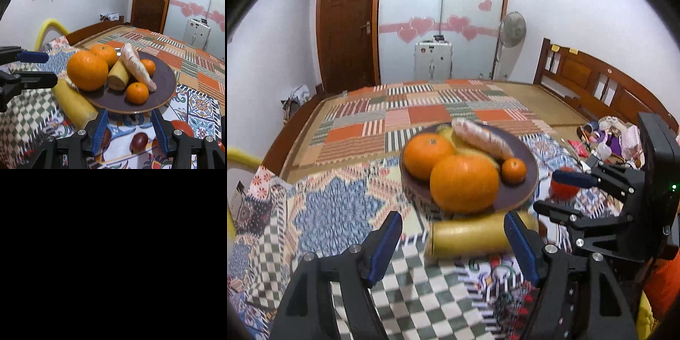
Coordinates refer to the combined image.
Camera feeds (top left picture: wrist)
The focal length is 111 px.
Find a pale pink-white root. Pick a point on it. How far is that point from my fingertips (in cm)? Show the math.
Where the fingertips would meet: pixel (129, 115), depth ≈ 12.9 cm
Pale pink-white root: pixel (138, 68), depth ≈ 17.0 cm
Ahead = object depth - fingertip depth = 17.0 - 12.9 = 4.1 cm
Right of the fingertips ≈ 1.4 cm
Down from the fingertips ≈ -6.2 cm
Straight-line distance = sqrt(ahead^2 + right^2 + down^2) = sqrt(4.1^2 + 1.4^2 + (-6.2)^2) = 7.6 cm
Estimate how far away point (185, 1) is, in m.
1.277
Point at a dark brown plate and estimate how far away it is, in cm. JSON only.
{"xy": [164, 80], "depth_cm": 21.0}
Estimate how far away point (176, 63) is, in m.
0.681
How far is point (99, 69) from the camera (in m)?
0.144
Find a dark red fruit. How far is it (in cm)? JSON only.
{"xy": [139, 142], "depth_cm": 12.2}
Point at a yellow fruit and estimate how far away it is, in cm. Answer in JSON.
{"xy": [73, 103], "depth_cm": 12.9}
